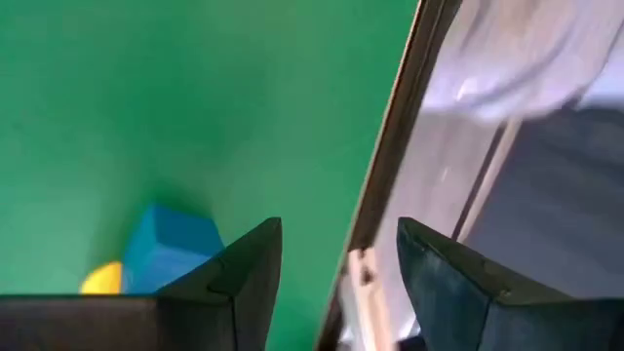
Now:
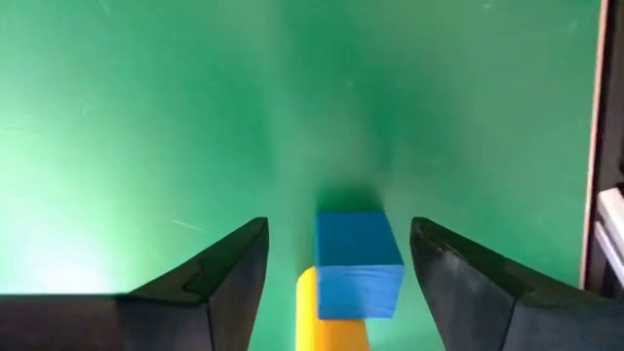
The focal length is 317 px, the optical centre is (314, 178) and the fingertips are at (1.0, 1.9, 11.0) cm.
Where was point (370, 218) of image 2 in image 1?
[199, 220]
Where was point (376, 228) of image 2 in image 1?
[205, 229]
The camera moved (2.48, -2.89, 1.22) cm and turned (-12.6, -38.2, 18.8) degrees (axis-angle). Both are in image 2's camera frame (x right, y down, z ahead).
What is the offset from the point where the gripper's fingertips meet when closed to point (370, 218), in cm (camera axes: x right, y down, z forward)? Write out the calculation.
In image 1: (199, 220)
Lens distortion: small
Corrected for the turn = (199, 220) rotated by (12.6, 38.2, -18.8) degrees = (424, 147)
Disparity in y = 147 - 218 = -71 px
Pixels from centre = 147 - 178 = -31 px
Depth = (focal length * move down - pixels from centre * move ahead) / disparity = (317 * (-2.89) - (-31) * 1.22) / (-71) = (-916.13 - (-37.82)) / (-71) = -878.31 / (-71) = 12.4 cm
Right of the camera = (x - centre x) * depth / focal length = (370 - 314) * 12.4 / 317 = 2.2 cm
Down from the camera = (y - centre y) * depth / focal length = (218 - 178) * 12.4 / 317 = 1.6 cm
From the fingertips = (right, down, depth) - fingertips = (2.2, 1.6, 12.4) - (1.0, 1.9, 11.0) = (1.2, -0.3, 1.4) cm
If I closed now, would that point be between the fingertips? maybe
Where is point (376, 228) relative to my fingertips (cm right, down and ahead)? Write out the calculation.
In image 1: (205, 229)
Lens distortion: small
Corrected for the turn = (205, 229) rotated by (12.6, 38.2, -18.8) degrees = (432, 154)
Disparity in y = 154 - 228 = -74 px
Pixels from centre = 154 - 178 = -24 px
Depth = (focal length * move down - pixels from centre * move ahead) / disparity = (317 * (-2.89) - (-24) * 1.22) / (-74) = (-916.13 - (-29.28)) / (-74) = -886.85 / (-74) = 12.0 cm
Right of the camera = (x - centre x) * depth / focal length = (376 - 314) * 12.0 / 317 = 2.3 cm
Down from the camera = (y - centre y) * depth / focal length = (228 - 178) * 12.0 / 317 = 1.9 cm
From the fingertips = (right, down, depth) - fingertips = (2.3, 1.9, 12.0) - (1.0, 1.9, 11.0) = (1.3, 0.0, 1.0) cm
If I closed now, would that point be between the fingertips? maybe
